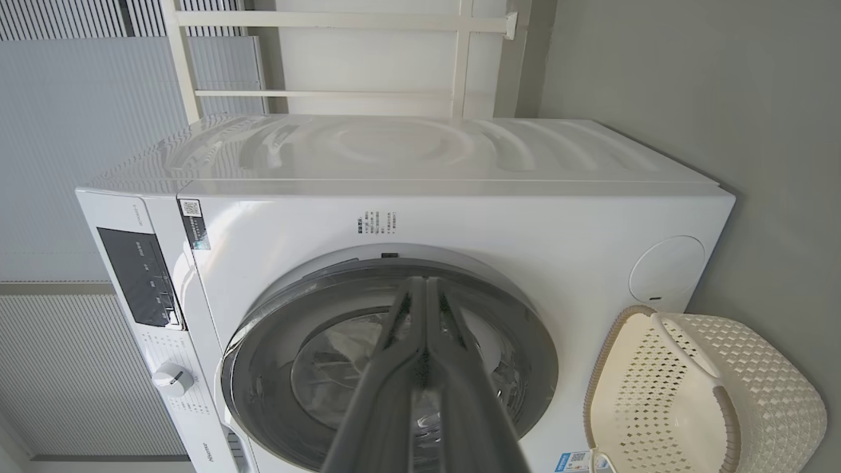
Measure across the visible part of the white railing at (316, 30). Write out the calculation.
True size ≈ 85.9 cm
Edge pixels: (166, 30), (514, 30)
Size in pixels = 514 - 166 = 348 px
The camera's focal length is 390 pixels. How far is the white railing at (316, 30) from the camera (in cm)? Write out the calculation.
Distance from the camera = focal length * true size / size in pixels = 390 * 85.9 / 348 = 96.3 cm
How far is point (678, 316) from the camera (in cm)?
44.8
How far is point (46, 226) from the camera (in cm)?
122.6
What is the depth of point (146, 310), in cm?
50.1
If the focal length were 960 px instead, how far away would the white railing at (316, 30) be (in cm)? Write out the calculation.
Distance from the camera = focal length * true size / size in pixels = 960 * 85.9 / 348 = 237.0 cm
